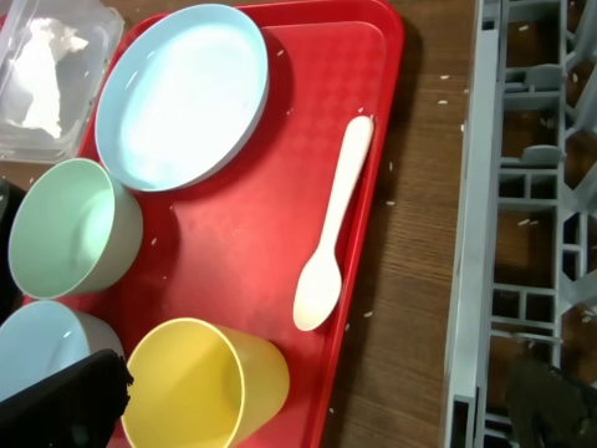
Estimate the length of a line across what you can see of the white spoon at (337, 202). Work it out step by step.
Physical size ≈ 15.6 cm
Opposite edges: (309, 330), (356, 118)
Size in the image = √((356 - 309)² + (330 - 118)²) = 217 px
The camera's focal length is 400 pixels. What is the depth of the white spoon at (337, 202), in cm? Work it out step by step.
Distance = focal length · physical size / size in the image = 400 · 15.6 / 217 = 28.8 cm
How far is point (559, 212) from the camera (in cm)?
22.8
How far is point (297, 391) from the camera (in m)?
0.268
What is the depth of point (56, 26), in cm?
37.4
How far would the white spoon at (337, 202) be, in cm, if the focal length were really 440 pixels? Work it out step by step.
Distance = focal length · physical size / size in the image = 440 · 15.6 / 217 = 31.6 cm
